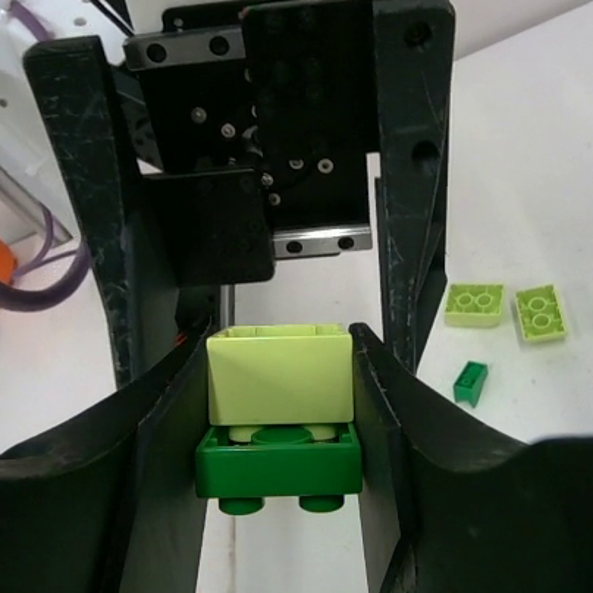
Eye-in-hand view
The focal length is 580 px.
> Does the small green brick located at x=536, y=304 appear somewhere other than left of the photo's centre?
Yes.
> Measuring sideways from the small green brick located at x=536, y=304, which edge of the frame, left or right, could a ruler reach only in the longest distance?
Left.
